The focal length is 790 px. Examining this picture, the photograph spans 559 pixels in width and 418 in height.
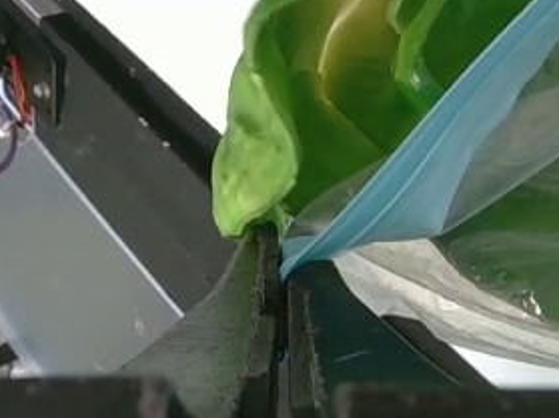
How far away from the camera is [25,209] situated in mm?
759

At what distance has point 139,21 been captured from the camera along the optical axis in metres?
0.49

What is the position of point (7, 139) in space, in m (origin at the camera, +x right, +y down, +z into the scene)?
(-0.256, -0.067, 0.730)

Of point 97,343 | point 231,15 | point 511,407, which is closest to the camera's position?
point 511,407

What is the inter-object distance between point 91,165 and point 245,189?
0.49 metres

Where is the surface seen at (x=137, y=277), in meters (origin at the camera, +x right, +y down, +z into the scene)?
(-0.110, 0.051, 0.607)

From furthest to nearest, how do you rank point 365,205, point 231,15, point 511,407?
1. point 231,15
2. point 365,205
3. point 511,407

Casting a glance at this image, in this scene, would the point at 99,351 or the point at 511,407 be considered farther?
the point at 99,351

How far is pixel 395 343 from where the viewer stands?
0.09 meters

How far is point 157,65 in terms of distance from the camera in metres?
0.49

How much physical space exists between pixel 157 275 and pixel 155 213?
2.19 inches

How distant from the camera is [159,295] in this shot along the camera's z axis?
588mm

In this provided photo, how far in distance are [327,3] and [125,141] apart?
16.73 inches

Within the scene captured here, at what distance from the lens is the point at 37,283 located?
31.77 inches

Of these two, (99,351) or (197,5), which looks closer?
(197,5)

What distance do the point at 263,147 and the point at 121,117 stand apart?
426mm

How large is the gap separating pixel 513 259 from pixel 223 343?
0.09 m

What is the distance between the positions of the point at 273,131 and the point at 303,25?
0.02m

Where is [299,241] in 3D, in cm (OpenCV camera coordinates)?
(0.3, 0.5, 12.5)

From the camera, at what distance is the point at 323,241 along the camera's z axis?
0.12 m

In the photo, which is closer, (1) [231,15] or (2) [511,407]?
(2) [511,407]

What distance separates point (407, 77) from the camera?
140mm

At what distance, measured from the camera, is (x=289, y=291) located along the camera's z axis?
111mm
